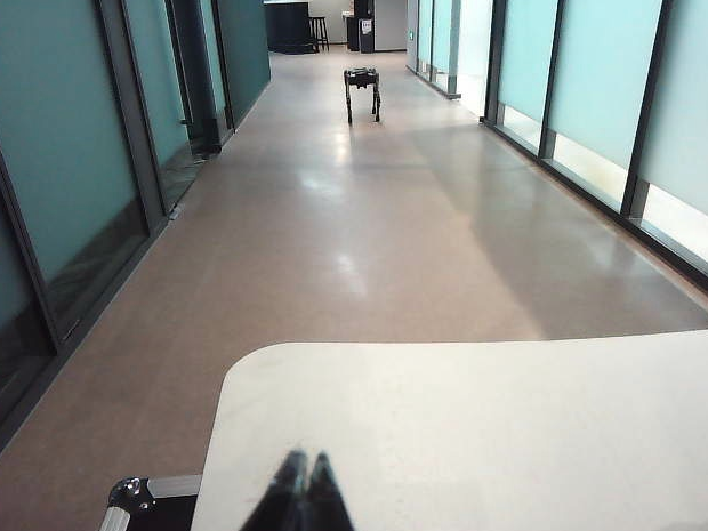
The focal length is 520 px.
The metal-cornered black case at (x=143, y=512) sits 0.59 m from the camera.
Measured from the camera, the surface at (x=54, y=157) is 1.85 m away.
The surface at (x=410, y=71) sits 7.36 m from the camera.
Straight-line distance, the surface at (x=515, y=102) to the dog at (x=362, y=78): 1.84 m.
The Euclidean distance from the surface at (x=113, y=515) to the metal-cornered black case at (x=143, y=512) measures 0.03 m.
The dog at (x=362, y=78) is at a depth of 5.35 m.
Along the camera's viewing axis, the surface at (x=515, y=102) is 4.10 m out.
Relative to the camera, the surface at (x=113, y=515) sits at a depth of 0.59 m.
